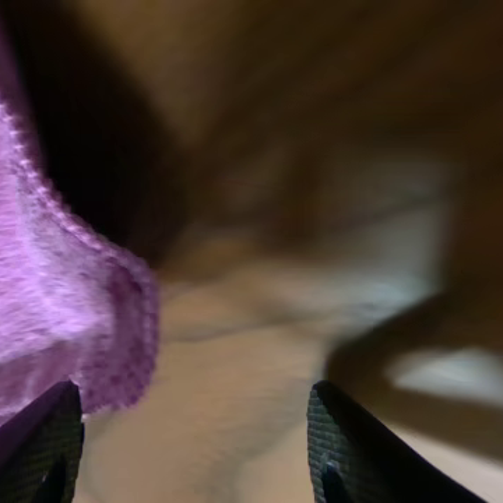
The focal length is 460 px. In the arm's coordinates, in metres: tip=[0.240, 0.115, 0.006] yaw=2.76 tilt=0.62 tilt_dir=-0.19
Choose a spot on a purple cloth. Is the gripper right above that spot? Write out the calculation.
Purple cloth: pixel (0, 305)
Spot straight below the gripper: (236, 361)
Gap right in the image ≈ -0.081 m
Gap up in the image ≈ -0.012 m (measured parallel to the ground, though from here the point appears above the landing spot)
Image right, in the arm's axes = (cos(yaw), sin(yaw)) = (cos(2.76), sin(2.76)) = (-0.928, 0.372)
Image up, in the arm's axes = (-sin(yaw), cos(yaw)) = (-0.372, -0.928)
Move = gap right × image right + gap up × image up = -0.081 × (-0.928, 0.372) + (-0.012) × (-0.372, -0.928) = (0.080, -0.019) m
New position = tip + move = (0.240, 0.115) + (0.080, -0.019) = (0.320, 0.096) m
Distance to move = √(0.080² + (-0.019)²) = 0.082 m
Lined up (within 0.02 m)? 0.082 ≥ 0.02, so no
